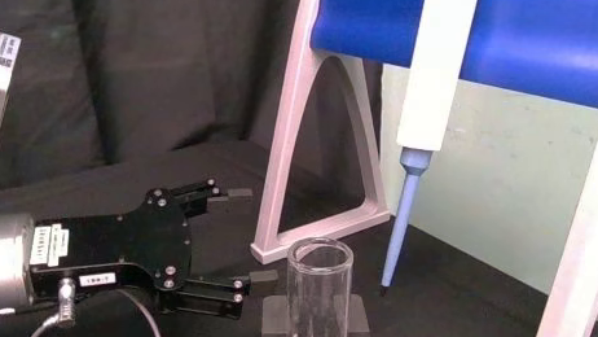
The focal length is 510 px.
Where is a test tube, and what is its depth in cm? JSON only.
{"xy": [319, 278], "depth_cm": 13.8}
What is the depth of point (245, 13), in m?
0.787
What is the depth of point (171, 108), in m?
0.779
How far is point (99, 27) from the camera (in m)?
0.691
